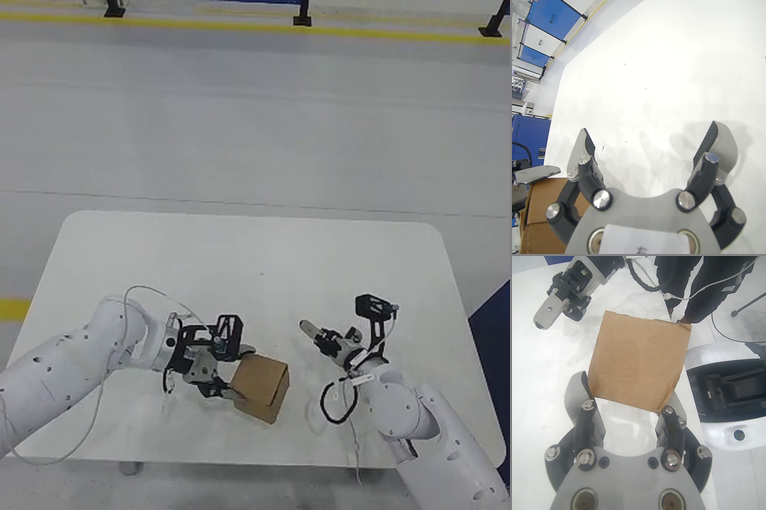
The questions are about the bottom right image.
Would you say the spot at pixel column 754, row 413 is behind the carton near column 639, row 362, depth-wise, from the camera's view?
Yes.
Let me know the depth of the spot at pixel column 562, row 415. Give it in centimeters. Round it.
21 cm or so.
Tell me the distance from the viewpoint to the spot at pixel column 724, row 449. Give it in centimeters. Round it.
Looks like 55 cm.
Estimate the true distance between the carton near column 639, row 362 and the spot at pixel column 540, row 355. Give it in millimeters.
Looks like 270 mm.
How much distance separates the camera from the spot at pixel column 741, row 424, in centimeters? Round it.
Maybe 52 cm.
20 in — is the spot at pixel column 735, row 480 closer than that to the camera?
No.
